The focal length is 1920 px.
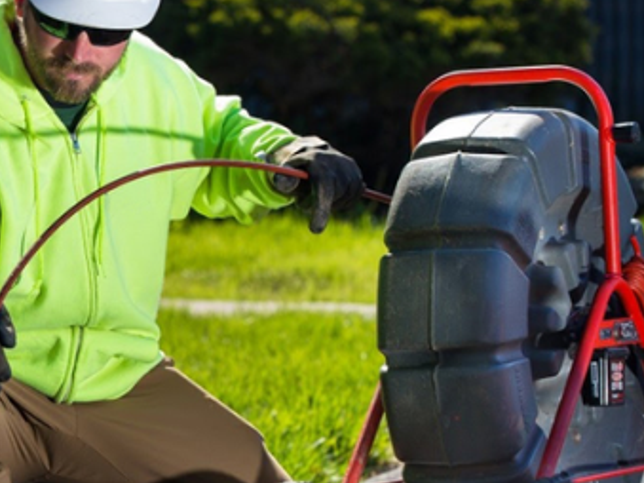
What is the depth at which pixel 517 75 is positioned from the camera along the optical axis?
463cm

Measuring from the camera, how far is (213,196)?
5.11m

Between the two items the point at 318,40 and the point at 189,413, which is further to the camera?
the point at 318,40

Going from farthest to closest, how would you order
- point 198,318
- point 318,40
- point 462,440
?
point 318,40 → point 198,318 → point 462,440

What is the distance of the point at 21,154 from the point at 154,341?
2.18 ft

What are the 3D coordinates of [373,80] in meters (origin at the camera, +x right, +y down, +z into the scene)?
(0.34, -1.05, 12.68)

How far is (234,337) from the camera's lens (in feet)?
27.3

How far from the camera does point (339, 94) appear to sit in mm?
13098

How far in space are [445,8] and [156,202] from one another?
28.8 feet

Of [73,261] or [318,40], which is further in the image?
[318,40]

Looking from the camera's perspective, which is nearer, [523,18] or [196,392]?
[196,392]

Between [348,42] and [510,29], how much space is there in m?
1.19

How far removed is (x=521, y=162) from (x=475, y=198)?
0.53 ft

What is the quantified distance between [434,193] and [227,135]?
0.81 meters

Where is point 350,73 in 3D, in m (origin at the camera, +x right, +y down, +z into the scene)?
(0.19, -1.10, 12.64)

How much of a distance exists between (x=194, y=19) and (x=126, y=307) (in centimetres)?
808

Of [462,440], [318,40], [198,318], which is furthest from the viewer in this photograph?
[318,40]

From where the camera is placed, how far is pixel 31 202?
4.61m

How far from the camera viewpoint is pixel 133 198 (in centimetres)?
482

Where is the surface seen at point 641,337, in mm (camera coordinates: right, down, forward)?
(777, 234, 4727)

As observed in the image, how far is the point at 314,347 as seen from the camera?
8.11m

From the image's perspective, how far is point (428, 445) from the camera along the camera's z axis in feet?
14.7

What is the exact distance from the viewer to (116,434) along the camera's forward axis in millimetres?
4793
